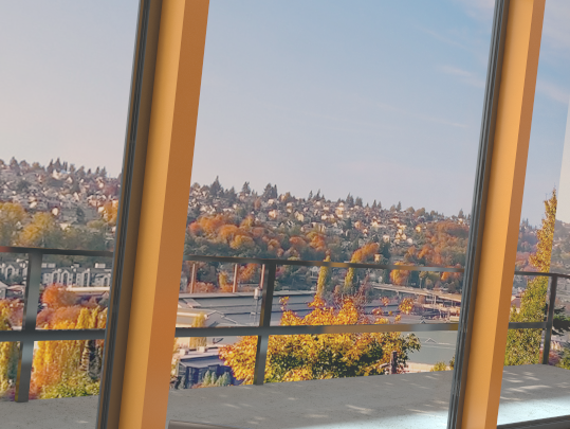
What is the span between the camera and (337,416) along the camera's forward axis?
15.4 ft

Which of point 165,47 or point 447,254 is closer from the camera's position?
point 165,47

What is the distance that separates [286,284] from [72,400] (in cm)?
113

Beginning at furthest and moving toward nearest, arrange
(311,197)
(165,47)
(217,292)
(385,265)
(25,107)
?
(385,265) → (311,197) → (217,292) → (165,47) → (25,107)

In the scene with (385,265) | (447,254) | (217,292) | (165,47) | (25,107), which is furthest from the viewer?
(447,254)

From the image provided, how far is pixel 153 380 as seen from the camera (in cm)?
375

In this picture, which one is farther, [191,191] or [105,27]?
[191,191]

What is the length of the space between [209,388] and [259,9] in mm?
1678

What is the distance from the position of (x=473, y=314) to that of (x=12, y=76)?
9.50ft

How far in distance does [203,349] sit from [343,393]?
0.91m

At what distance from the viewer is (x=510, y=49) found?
5202 mm

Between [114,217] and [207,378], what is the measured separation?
2.81 feet

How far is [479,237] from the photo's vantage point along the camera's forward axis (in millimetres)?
5232

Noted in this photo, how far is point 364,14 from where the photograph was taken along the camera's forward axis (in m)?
4.57

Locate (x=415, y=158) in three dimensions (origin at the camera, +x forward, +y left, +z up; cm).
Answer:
(488, -68, 29)

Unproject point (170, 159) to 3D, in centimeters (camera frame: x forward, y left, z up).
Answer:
(371, 44, 21)

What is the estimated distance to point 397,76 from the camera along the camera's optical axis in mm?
4747

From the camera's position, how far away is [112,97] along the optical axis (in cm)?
375

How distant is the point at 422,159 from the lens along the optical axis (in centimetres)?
492

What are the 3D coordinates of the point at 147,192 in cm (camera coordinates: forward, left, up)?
(381, 54, 9)

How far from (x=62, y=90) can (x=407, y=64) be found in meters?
1.89

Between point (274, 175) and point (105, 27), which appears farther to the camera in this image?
point (274, 175)

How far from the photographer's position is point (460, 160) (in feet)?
16.8
